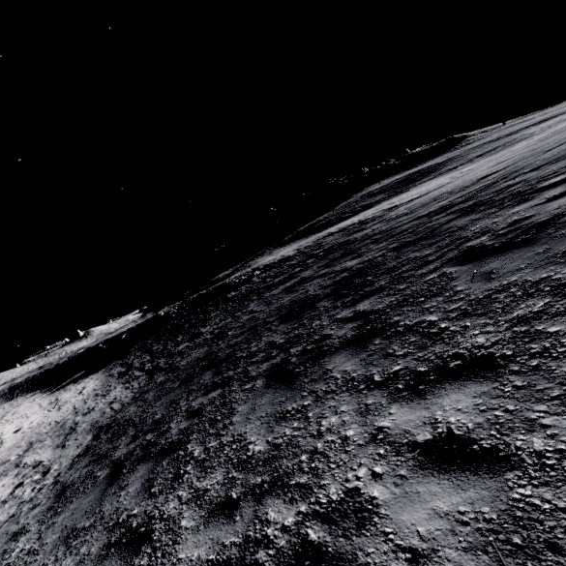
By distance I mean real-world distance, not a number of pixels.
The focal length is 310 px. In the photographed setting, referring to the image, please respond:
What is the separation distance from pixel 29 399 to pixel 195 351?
80.7 feet

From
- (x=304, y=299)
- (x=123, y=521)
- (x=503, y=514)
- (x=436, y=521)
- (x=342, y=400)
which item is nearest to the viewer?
(x=503, y=514)

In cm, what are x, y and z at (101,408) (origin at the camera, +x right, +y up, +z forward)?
(-862, -598, 1426)

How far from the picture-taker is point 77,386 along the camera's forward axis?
22965 millimetres

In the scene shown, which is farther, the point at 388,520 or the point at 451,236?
the point at 451,236

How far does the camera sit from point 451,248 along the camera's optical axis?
6.66 m

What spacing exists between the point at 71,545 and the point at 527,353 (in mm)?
6481

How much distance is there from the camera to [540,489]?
1.66 m

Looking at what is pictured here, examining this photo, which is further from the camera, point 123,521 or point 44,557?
point 44,557

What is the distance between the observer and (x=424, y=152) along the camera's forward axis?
262 ft

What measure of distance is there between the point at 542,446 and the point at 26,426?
23774mm

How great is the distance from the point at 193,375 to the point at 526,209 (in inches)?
389

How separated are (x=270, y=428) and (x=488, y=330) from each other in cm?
292

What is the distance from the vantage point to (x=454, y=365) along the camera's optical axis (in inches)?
123

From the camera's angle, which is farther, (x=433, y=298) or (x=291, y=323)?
(x=291, y=323)

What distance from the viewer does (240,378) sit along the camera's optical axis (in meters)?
7.10

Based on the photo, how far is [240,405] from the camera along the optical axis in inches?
220

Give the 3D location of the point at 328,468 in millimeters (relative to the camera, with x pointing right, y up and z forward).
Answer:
(410, -1695, 2766)

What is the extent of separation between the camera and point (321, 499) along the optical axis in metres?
2.47

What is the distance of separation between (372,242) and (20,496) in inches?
581

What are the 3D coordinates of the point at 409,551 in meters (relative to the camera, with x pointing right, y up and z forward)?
(0.72, -1.54, 1.73)

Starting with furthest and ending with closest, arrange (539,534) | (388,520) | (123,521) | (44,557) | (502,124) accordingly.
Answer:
(502,124)
(44,557)
(123,521)
(388,520)
(539,534)

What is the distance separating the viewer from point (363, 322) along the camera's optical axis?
5741mm
